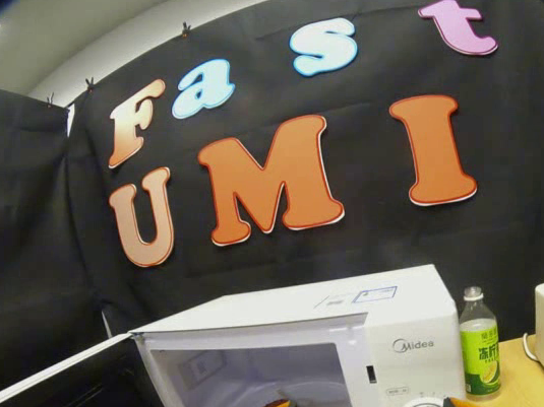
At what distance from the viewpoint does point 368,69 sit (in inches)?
27.55

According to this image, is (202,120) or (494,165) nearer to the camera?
(494,165)

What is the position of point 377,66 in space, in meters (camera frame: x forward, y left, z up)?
(0.692, -0.222, 0.385)

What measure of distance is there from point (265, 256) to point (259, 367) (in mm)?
287

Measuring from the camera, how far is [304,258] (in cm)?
69.5

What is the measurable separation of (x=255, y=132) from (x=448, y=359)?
2.298ft

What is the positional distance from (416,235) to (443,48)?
539 mm

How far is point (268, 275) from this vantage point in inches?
28.57

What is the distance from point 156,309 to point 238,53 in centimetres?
85.8

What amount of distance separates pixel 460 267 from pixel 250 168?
0.530m

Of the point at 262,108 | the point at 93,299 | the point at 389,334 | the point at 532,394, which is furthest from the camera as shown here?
the point at 93,299

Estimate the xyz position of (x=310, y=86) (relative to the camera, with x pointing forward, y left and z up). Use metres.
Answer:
(0.748, -0.075, 0.326)

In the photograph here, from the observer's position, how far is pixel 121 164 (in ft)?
3.185

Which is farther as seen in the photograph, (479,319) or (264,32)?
(264,32)

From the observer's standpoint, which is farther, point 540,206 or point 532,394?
point 540,206

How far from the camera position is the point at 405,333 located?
21.5 centimetres

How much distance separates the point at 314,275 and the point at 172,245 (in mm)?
409

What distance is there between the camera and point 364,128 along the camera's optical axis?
68.1cm

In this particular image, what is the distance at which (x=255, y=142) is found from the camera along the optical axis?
2.558 feet

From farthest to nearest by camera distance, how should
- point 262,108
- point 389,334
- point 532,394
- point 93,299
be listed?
point 93,299 → point 262,108 → point 532,394 → point 389,334

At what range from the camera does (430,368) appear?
201 mm

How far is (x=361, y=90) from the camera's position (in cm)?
69.7

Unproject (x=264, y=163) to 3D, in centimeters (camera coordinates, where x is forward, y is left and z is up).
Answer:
(76.1, 2.0, 10.5)
